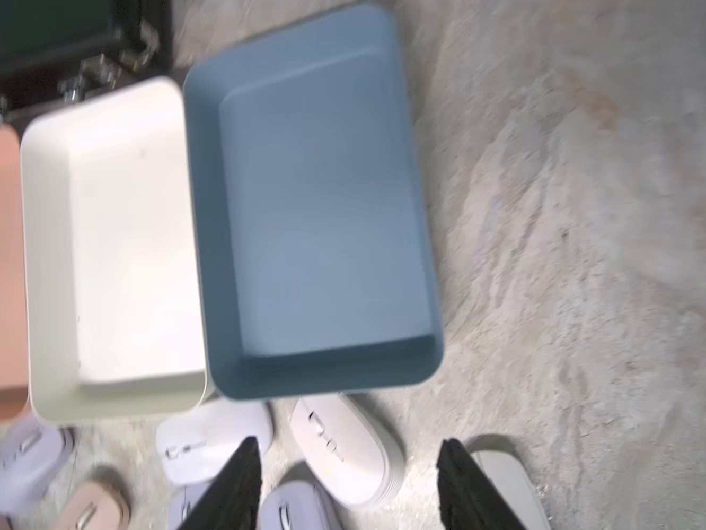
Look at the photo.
Which is farther out, the spot at [518, 183] or the spot at [234, 188]? Reply in plain English.
Out of the spot at [518, 183] and the spot at [234, 188], the one further from the camera is the spot at [234, 188].
